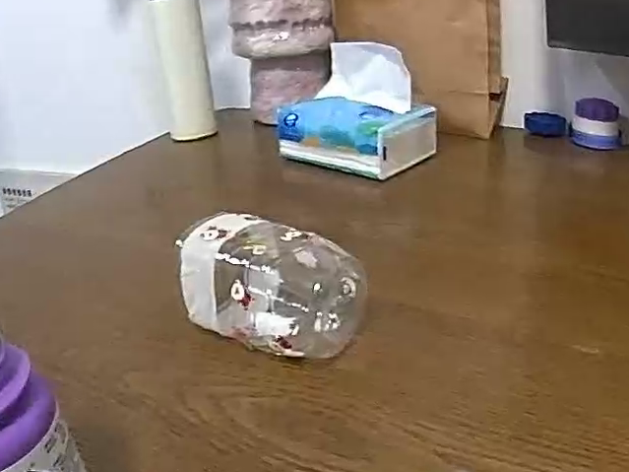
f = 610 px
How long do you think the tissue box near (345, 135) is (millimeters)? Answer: 163mm
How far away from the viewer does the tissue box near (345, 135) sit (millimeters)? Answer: 547mm
